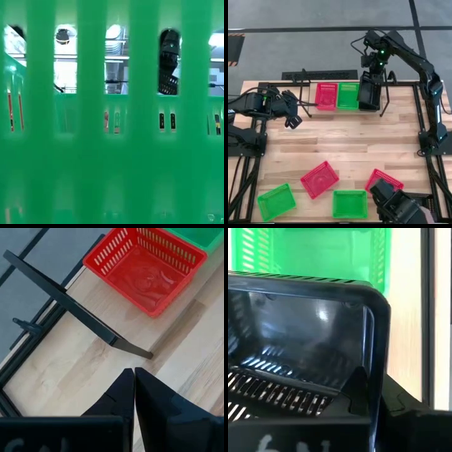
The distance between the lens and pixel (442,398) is 10.6 inches.
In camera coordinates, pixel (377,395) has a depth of 3.0 inches.
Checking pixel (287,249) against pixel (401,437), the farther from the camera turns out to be pixel (287,249).
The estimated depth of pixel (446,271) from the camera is 10.2 inches.
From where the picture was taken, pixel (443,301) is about 10.2 inches away.
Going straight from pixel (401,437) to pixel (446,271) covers 10.3 inches.
